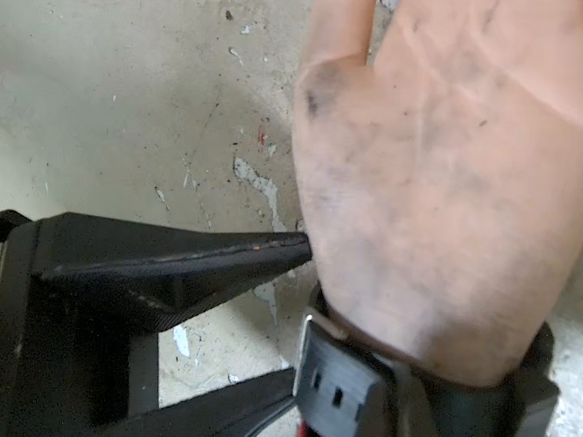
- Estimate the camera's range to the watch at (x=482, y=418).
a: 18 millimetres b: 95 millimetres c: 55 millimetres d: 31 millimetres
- b: 95 millimetres
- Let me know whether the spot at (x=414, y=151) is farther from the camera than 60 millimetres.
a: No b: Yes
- b: Yes
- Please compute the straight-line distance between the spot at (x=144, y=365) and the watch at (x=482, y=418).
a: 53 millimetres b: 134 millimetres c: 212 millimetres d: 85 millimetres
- b: 134 millimetres
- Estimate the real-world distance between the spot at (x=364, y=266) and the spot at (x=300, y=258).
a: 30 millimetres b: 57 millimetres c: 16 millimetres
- b: 57 millimetres
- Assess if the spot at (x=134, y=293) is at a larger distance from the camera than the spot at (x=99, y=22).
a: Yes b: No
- b: No
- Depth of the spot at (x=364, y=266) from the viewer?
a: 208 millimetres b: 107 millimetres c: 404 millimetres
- b: 107 millimetres
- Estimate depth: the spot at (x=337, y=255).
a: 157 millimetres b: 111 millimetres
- b: 111 millimetres
